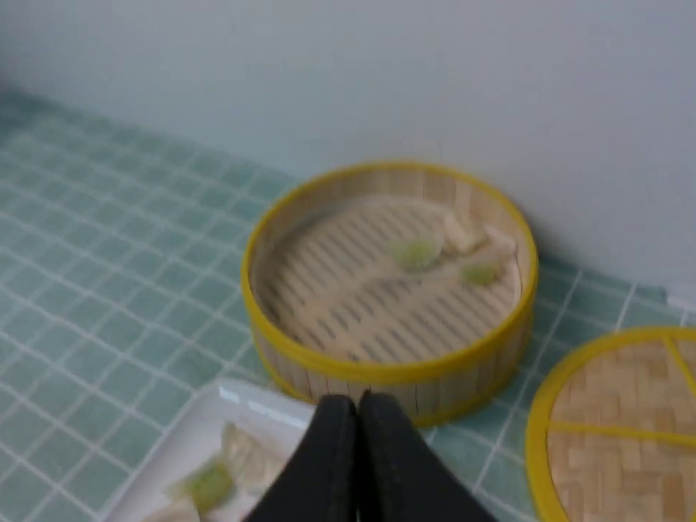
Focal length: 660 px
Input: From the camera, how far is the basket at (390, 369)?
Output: 0.483 meters.
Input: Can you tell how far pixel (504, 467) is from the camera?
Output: 0.501 meters.
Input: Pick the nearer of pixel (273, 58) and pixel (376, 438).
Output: Pixel (376, 438).
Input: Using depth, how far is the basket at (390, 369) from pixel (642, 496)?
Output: 0.189 meters.
